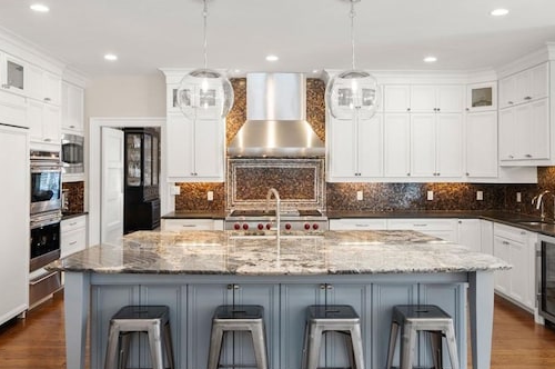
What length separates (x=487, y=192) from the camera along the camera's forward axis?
6544 mm

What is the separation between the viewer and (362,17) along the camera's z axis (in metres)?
3.95

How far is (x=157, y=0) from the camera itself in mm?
3563

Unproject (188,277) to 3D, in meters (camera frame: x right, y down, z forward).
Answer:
(-0.52, 0.53, 2.95)

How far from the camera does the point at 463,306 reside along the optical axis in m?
3.17

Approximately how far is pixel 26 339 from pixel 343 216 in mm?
3427

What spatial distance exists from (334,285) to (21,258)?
3.08 metres

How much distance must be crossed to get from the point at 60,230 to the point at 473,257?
4.29 metres

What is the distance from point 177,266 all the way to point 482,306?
1695 millimetres

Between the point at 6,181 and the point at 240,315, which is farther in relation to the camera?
the point at 6,181

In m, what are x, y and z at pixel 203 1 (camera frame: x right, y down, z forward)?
(-0.52, -1.29, 3.58)

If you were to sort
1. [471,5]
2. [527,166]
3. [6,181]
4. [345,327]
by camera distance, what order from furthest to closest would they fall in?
[527,166]
[6,181]
[471,5]
[345,327]

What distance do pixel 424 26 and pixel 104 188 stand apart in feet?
14.3

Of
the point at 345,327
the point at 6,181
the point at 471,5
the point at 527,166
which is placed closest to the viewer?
the point at 345,327

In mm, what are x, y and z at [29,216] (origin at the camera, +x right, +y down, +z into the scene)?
(-2311, 294, 4761)

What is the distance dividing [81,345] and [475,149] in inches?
195

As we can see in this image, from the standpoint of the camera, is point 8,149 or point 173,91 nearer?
point 8,149

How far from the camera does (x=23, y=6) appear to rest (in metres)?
3.70

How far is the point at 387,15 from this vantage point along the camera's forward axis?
3900mm

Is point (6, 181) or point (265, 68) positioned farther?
point (265, 68)

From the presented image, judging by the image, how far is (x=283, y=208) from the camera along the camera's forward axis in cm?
642

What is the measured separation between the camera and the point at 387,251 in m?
3.22

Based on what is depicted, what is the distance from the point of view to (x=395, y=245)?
348 centimetres
